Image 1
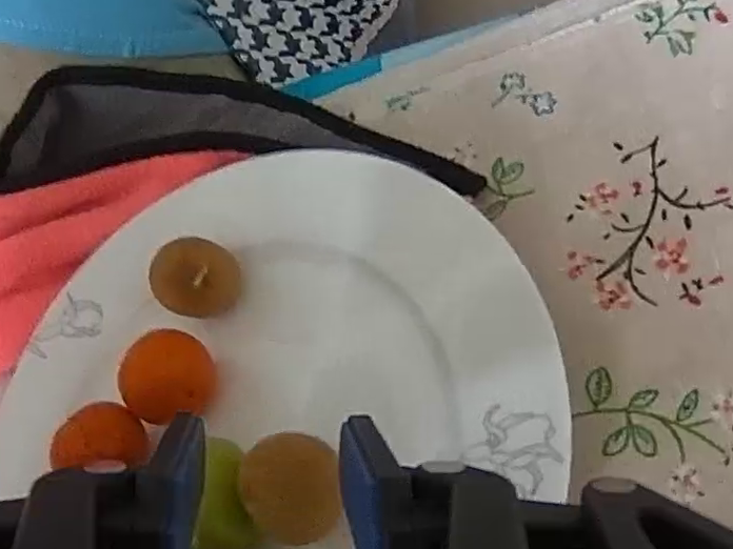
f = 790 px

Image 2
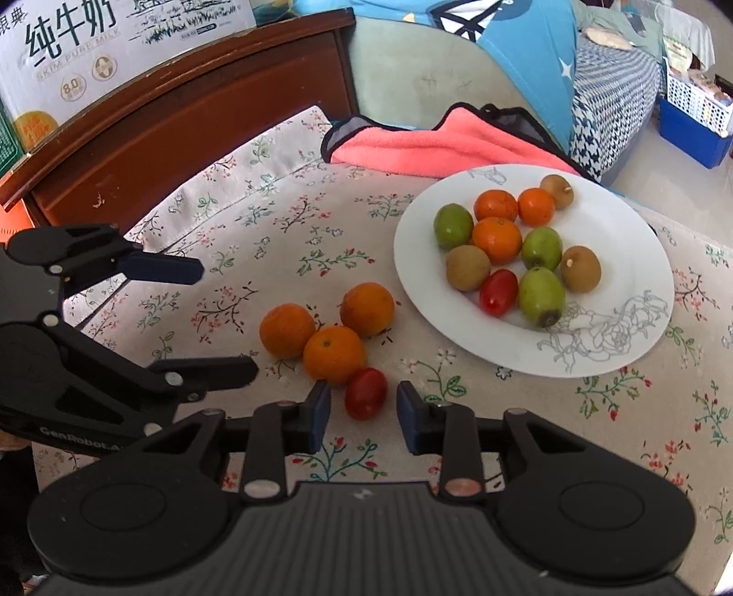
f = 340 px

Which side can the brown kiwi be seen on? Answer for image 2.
right
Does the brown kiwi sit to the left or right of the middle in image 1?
left
